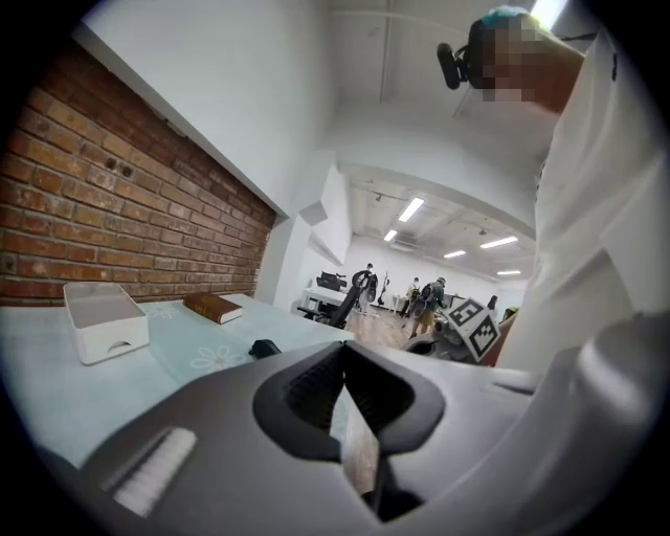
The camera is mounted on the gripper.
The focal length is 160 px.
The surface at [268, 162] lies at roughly 89 cm from the camera.
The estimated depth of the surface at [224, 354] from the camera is 38 cm.
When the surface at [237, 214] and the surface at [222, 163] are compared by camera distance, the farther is the surface at [237, 214].
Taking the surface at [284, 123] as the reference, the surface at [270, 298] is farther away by 40 cm.
